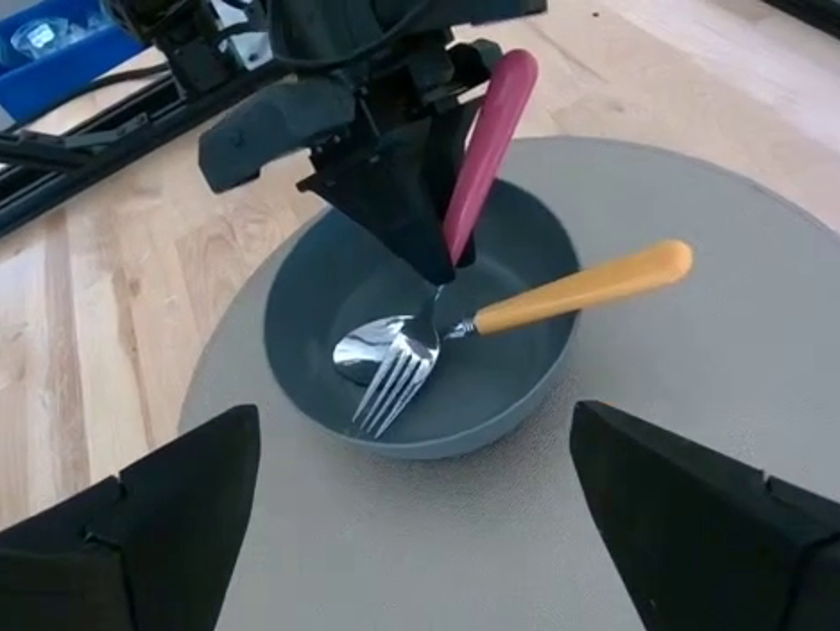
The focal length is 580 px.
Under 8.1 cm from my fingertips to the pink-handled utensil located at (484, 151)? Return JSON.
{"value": false}
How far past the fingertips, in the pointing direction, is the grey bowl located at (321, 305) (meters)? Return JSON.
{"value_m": 0.226}
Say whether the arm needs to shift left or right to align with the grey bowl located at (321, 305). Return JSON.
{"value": "left"}
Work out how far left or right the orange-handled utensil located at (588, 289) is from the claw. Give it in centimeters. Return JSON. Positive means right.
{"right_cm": 8.1}
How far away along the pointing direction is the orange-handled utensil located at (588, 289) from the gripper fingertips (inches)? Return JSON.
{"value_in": 5.0}
